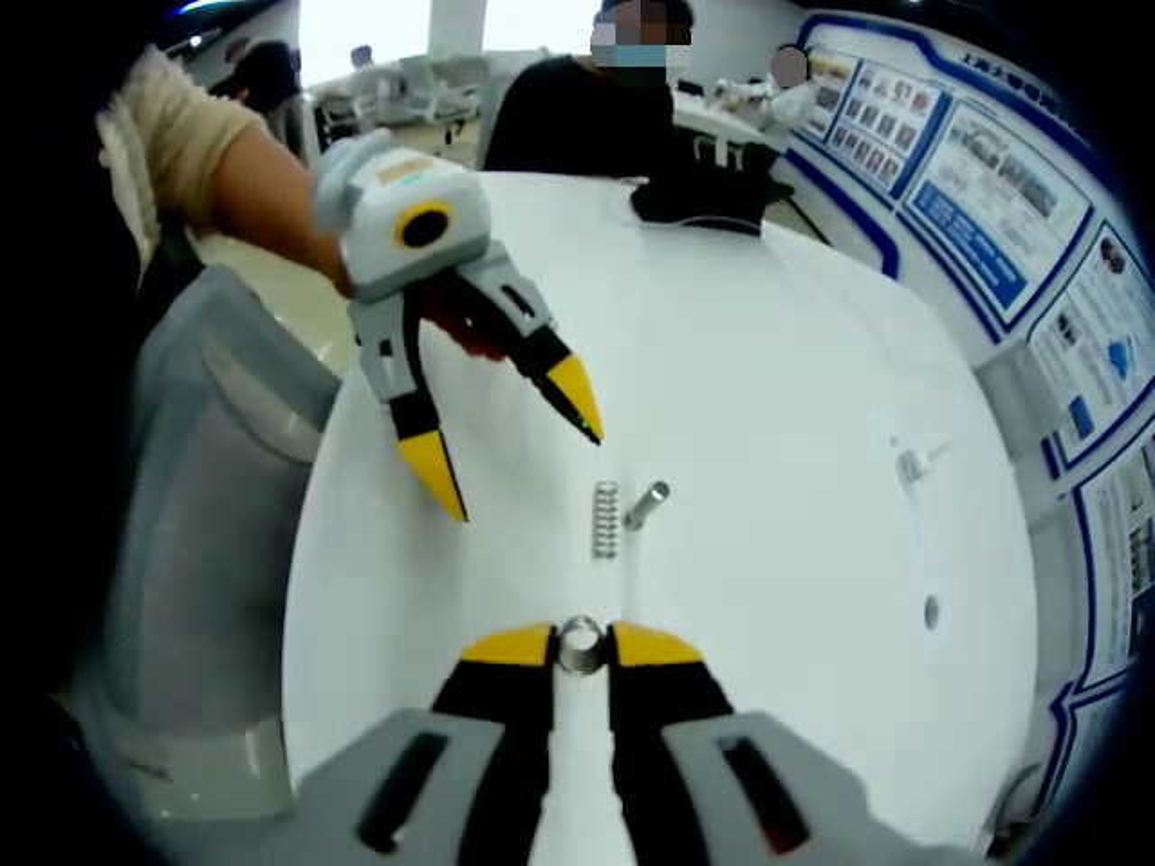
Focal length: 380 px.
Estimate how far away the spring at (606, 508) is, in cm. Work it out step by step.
Actual size ≈ 5.3 cm
Opposite edges: (606, 482), (606, 558)
Apparent size = 558 - 482 = 76 px
Distance from the camera = focal length * actual size / apparent size = 380 * 5.3 / 76 = 26.5 cm
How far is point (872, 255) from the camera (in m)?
1.816
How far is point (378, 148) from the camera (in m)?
0.122
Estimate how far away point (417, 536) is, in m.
0.233
